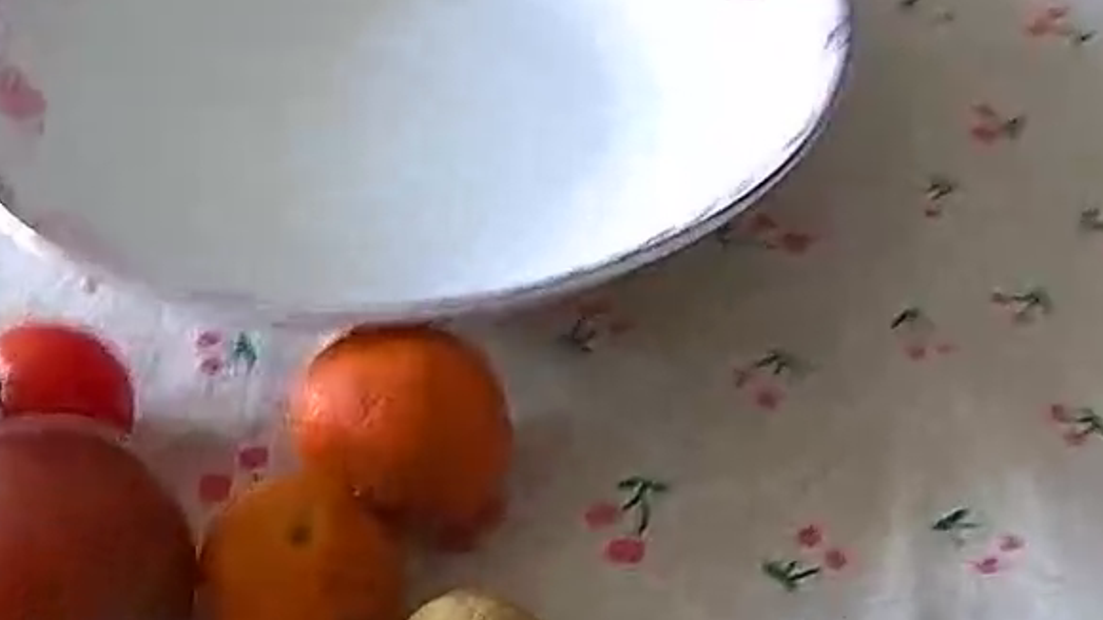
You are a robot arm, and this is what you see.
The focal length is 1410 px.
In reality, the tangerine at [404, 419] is 35 millimeters wide.
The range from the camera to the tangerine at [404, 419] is 211 millimeters.
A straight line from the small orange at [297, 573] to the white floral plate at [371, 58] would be 142 millimeters long.
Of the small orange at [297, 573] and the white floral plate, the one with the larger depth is the white floral plate.
